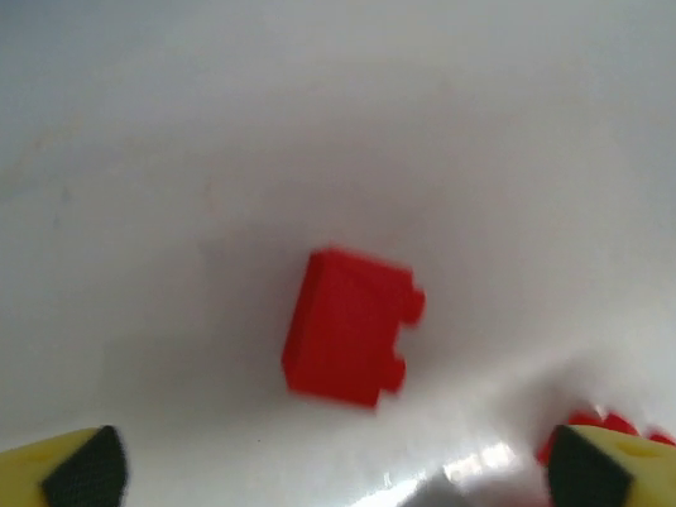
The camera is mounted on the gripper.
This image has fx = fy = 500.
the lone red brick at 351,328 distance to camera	10 cm
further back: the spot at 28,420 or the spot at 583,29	the spot at 583,29
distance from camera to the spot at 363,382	10 cm
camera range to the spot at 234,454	13 cm
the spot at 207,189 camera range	13 cm
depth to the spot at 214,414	13 cm
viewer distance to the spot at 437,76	14 cm
